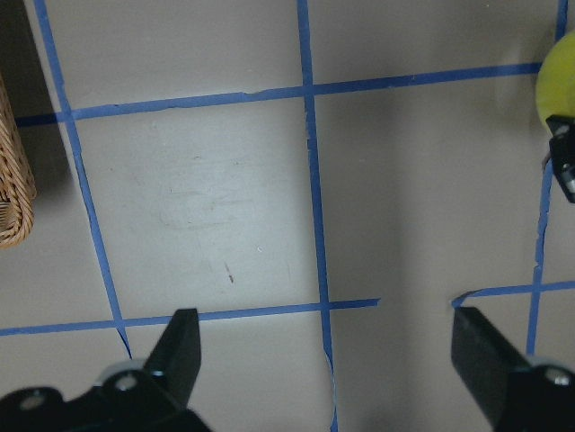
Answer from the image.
Along the camera's viewing axis, the surface at x=91, y=284 is 47.2 cm out.
From the lens, the surface at x=543, y=272 is about 46.8 cm away.
The range from the camera to the surface at x=181, y=96 is 40.8 cm.
The Euclidean distance from the surface at x=91, y=284 to the surface at x=216, y=158 measures 20.6 cm.
Measured from the camera, the closer of the surface at x=216, y=158 and the surface at x=238, y=398 is the surface at x=216, y=158.
Relative to the camera, the surface at x=231, y=252 sits at a depth of 46.0 cm.
